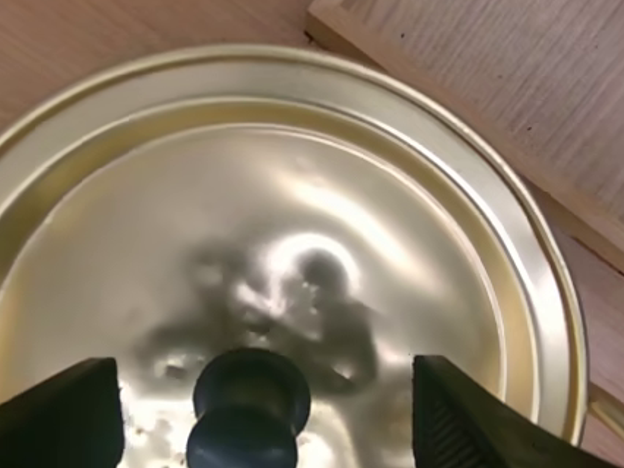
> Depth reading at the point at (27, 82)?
212 mm.
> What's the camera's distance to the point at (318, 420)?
146 mm.
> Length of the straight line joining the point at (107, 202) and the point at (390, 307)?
74 mm.
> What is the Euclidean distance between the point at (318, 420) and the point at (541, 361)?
58 mm.
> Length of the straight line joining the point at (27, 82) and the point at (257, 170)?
125 mm.
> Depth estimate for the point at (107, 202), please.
140 mm.
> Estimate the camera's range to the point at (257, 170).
139 mm.
